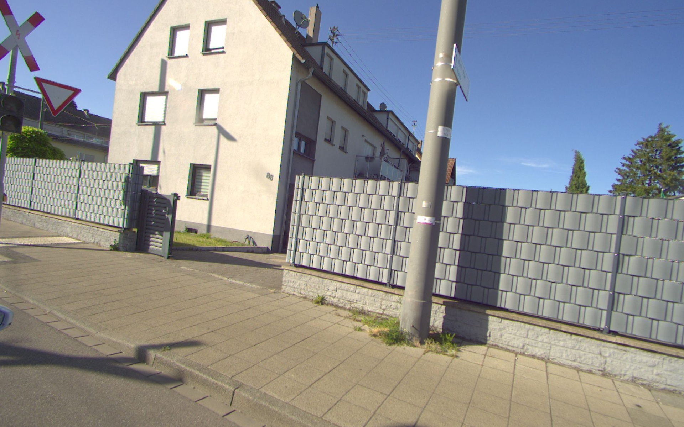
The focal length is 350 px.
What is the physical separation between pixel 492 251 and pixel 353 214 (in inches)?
78.0

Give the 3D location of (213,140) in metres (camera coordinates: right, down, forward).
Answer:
(-5.17, -3.16, 13.96)

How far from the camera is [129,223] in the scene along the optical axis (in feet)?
26.3

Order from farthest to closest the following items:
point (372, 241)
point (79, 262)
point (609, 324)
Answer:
point (79, 262) → point (372, 241) → point (609, 324)

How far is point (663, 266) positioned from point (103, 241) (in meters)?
10.1

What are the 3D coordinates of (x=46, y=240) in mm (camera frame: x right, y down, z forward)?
(-7073, 407, 8364)

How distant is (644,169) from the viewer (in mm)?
46499

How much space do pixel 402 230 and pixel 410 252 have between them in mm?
316

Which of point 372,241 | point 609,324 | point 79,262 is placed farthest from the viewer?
point 79,262

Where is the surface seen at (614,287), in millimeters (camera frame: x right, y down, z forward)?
(2915, 669, 3782)

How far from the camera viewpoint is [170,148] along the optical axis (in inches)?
585

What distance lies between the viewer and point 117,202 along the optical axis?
26.8 ft

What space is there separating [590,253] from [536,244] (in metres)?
0.54

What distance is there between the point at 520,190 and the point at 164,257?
7122 millimetres

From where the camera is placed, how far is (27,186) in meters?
10.4

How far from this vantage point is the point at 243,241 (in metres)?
12.9

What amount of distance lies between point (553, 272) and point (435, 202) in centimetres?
156

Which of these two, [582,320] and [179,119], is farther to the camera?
[179,119]

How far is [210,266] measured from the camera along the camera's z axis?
24.1 feet

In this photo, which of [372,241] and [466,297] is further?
[372,241]

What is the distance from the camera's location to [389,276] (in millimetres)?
4947

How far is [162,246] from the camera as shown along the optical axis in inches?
305

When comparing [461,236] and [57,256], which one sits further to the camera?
[57,256]
